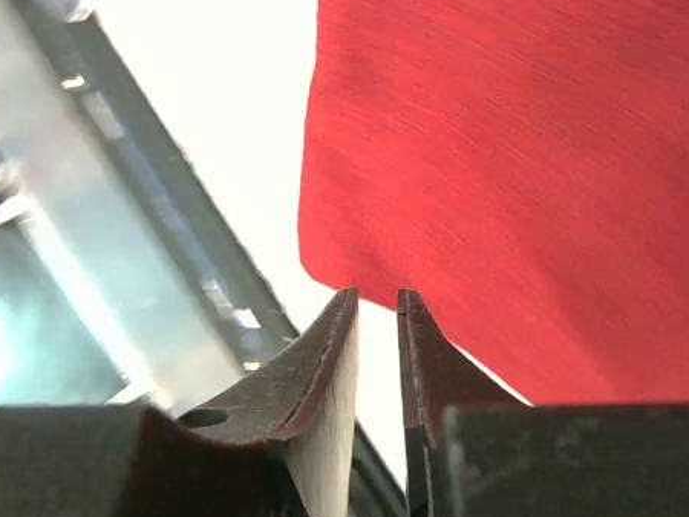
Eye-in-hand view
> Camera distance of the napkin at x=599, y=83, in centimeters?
15.3 cm
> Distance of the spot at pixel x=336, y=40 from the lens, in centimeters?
21.8 cm
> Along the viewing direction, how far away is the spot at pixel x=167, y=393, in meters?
0.769 m
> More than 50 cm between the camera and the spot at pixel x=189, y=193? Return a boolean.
false
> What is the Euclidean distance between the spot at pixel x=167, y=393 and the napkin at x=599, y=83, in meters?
0.710 m
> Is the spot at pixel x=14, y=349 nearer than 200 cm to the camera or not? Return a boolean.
true
